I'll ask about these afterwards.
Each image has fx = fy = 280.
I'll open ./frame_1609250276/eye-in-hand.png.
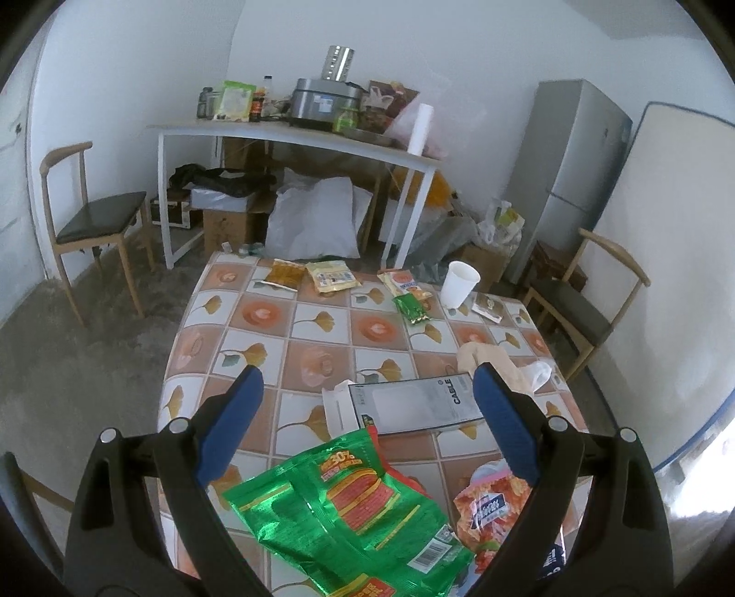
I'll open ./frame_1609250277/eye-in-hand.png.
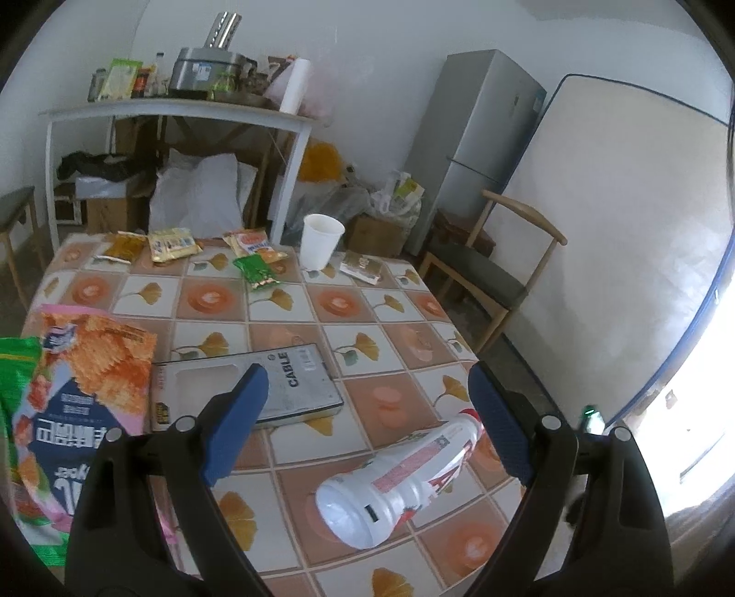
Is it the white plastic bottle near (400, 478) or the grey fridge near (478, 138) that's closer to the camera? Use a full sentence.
Comparing the white plastic bottle near (400, 478) with the grey fridge near (478, 138), the nearer to the camera is the white plastic bottle.
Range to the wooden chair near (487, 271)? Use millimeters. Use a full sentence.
The depth of the wooden chair near (487, 271) is 1071 mm.
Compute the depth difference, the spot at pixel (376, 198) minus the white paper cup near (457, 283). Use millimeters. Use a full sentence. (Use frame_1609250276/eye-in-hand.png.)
Compared with the white paper cup near (457, 283), the spot at pixel (376, 198) is farther from the lens by 1095 mm.
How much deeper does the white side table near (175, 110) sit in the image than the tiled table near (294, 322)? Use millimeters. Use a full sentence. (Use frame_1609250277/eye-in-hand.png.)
Along the viewing axis, the white side table near (175, 110) lies beyond the tiled table near (294, 322) by 205 mm.
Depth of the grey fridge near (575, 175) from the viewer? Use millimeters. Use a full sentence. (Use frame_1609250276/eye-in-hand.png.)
Relative to the camera, the grey fridge near (575, 175) sits at a depth of 1381 mm.
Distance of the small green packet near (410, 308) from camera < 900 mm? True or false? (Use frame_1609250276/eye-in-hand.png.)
True.
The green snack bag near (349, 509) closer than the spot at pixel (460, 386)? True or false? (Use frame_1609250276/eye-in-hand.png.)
True.
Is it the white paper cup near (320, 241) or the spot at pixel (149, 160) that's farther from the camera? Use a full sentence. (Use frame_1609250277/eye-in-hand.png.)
Comparing how far the white paper cup near (320, 241) and the spot at pixel (149, 160) are from the camera, the farther is the spot at pixel (149, 160).
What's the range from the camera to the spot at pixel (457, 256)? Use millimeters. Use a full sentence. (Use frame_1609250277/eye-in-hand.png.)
The camera sees the spot at pixel (457, 256) at a depth of 1081 mm.
